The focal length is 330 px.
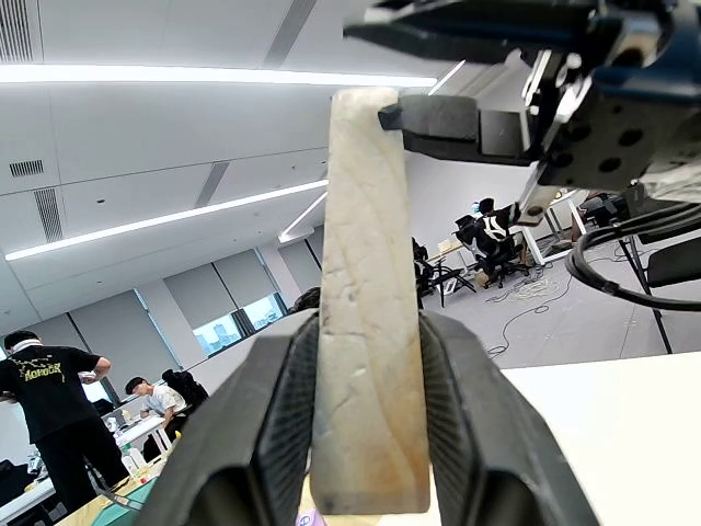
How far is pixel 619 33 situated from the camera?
9.4 cm

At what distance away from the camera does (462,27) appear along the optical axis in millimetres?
98

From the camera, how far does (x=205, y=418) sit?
58 mm

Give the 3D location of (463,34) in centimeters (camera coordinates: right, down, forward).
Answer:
(3.0, -7.6, 9.9)

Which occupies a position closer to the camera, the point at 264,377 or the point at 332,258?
the point at 264,377

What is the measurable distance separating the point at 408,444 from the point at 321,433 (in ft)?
0.07

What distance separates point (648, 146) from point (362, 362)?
0.11 metres

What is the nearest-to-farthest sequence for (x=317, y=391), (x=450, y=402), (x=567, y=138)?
(x=450, y=402), (x=317, y=391), (x=567, y=138)

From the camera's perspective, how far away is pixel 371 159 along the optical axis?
4.18 inches

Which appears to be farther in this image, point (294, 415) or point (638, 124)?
point (638, 124)

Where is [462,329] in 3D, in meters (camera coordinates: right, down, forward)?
(0.023, 0.009, 0.077)

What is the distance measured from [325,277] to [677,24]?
0.12 meters

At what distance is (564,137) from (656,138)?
26 millimetres

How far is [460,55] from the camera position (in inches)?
4.11

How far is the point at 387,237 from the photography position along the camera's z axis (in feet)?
0.31

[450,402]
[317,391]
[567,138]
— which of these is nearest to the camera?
[450,402]

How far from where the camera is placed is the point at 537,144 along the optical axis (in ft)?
0.45

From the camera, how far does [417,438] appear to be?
7.8cm

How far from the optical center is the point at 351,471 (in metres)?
0.08

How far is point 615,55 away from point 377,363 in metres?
0.11

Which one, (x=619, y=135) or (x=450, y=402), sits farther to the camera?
(x=619, y=135)

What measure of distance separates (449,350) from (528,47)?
0.324 feet

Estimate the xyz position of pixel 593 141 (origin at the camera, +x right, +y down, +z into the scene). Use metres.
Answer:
(0.075, -0.048, 0.108)
